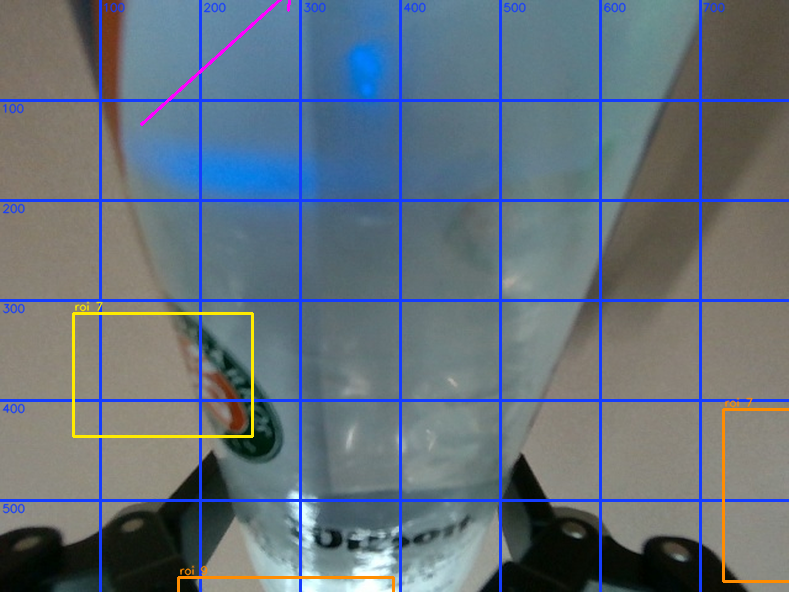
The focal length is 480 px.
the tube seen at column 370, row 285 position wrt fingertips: 0 inches right, 3 inches up, 3 inches back
